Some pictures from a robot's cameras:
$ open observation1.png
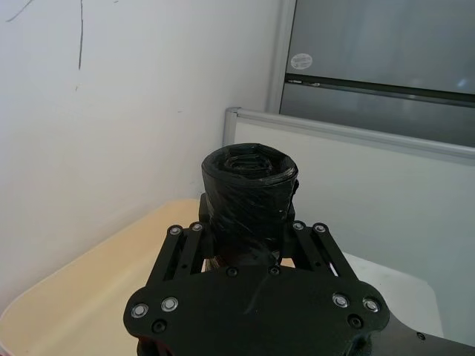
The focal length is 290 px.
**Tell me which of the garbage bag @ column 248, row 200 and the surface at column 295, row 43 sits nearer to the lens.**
garbage bag @ column 248, row 200

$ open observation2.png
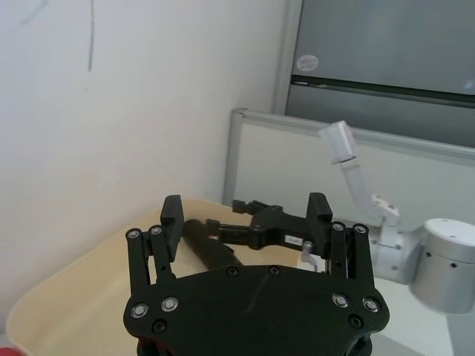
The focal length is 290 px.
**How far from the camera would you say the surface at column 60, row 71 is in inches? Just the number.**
14.0

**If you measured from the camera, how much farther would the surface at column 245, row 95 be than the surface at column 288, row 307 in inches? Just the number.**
28.3

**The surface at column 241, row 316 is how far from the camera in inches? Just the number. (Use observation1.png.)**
4.3

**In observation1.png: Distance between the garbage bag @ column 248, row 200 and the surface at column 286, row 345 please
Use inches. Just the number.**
2.7

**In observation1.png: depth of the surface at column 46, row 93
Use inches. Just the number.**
13.9

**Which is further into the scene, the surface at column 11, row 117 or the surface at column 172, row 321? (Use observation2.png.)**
surface at column 11, row 117

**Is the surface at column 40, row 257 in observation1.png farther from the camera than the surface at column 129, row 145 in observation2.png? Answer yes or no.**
No

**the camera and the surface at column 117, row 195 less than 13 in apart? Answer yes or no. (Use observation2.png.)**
No

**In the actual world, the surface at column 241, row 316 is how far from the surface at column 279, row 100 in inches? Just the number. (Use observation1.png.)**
39.8

